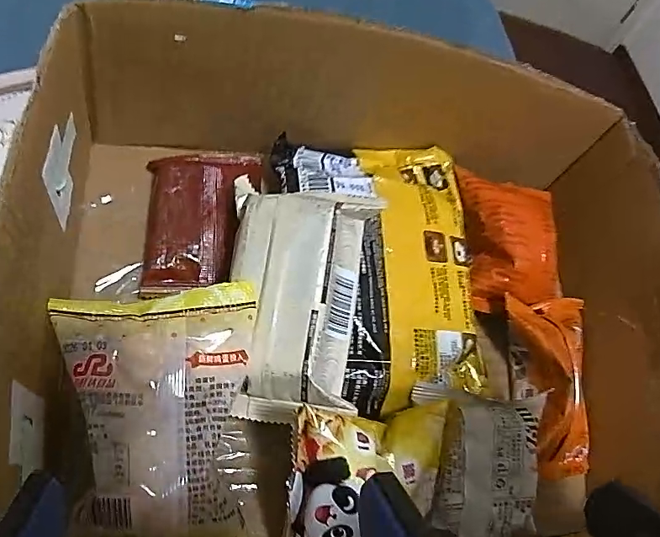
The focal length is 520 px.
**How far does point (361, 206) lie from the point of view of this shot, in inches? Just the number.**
9.9

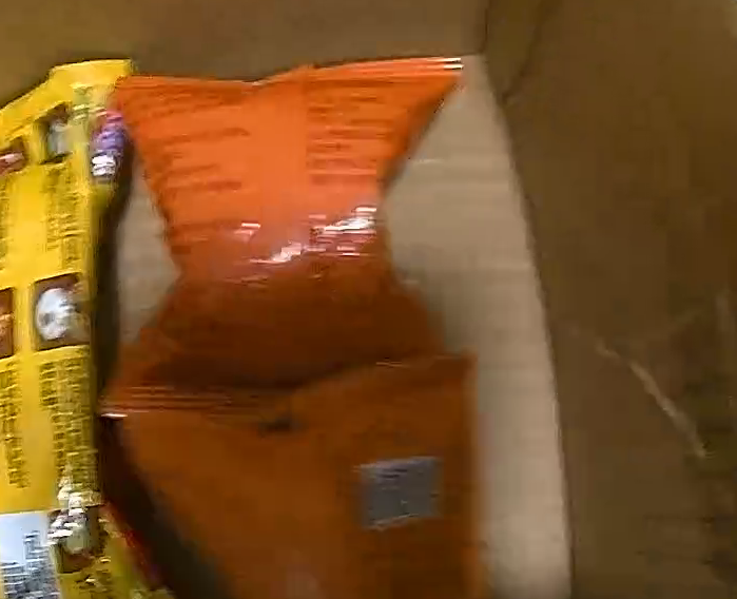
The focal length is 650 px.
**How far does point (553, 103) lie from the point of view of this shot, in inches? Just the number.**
5.6

